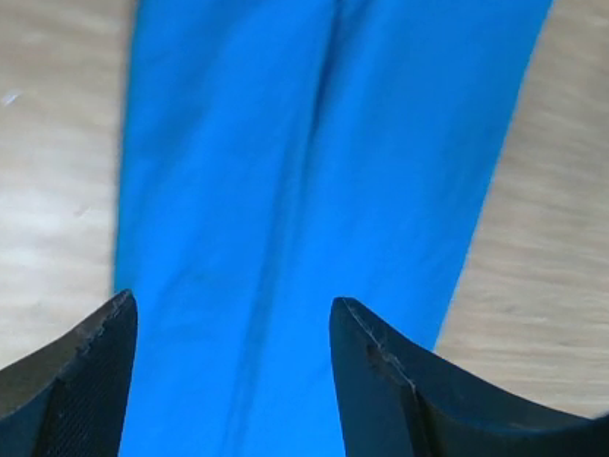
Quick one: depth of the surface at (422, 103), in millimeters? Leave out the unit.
309
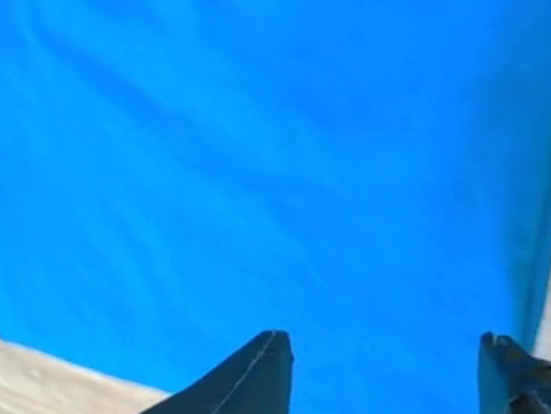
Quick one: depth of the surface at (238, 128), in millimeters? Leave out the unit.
246
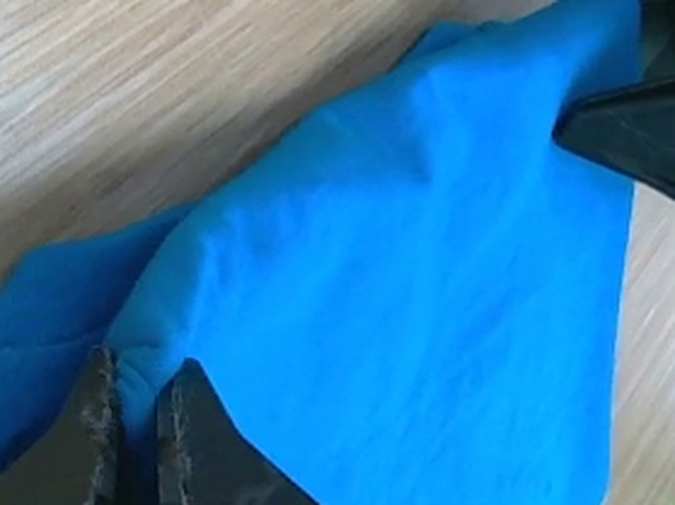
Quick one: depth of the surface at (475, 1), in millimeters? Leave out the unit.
270
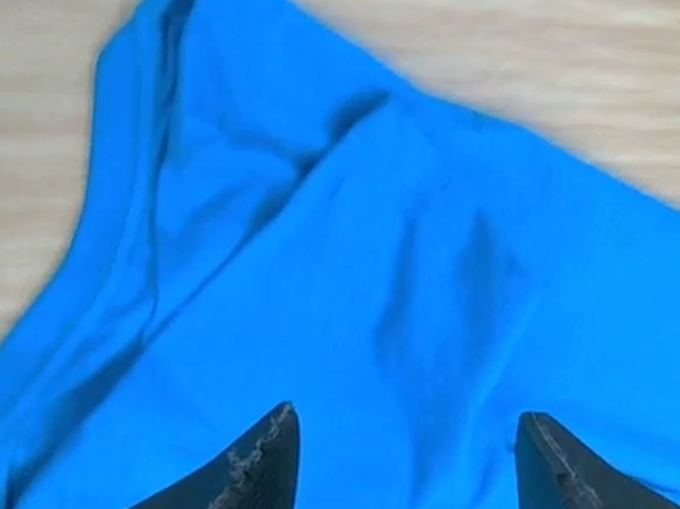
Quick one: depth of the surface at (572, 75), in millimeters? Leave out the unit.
332
